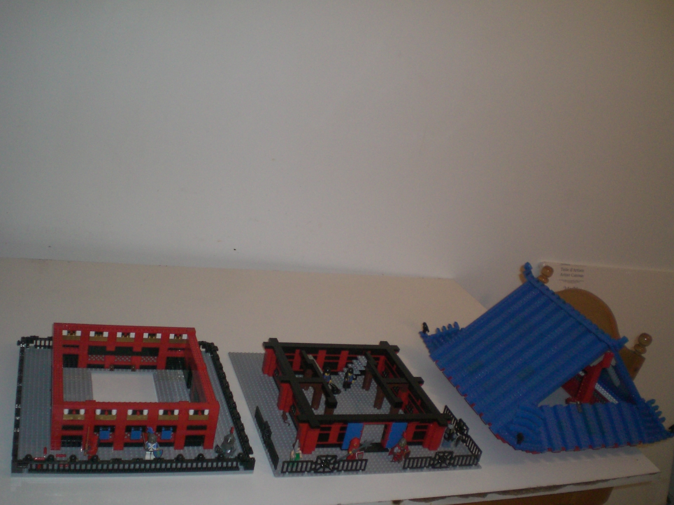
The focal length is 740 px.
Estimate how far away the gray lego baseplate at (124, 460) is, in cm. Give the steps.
Opposite edges: (15, 404), (236, 404)
Real size ≈ 37.3 cm
Size in the image = 236 - 15 = 221 px
Depth = focal length · real size / size in the image = 740 · 37.3 / 221 = 124.9 cm
